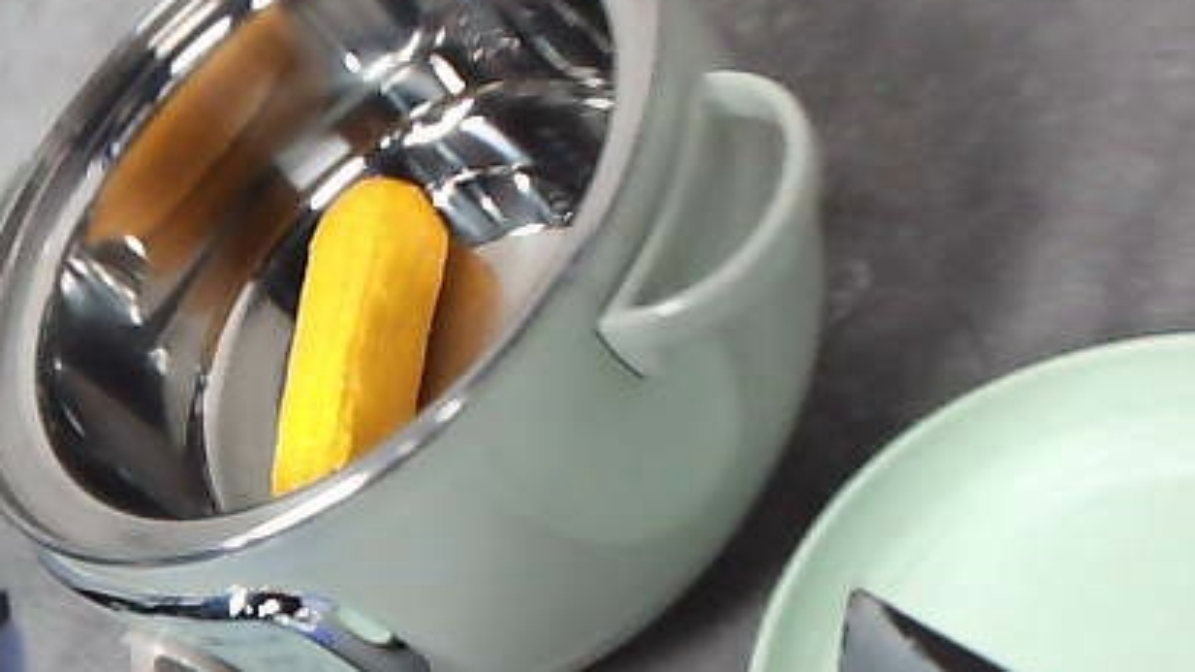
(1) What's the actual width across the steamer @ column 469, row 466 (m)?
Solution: Close to 0.210 m.
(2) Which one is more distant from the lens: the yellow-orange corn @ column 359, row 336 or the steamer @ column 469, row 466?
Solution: The yellow-orange corn is deeper.
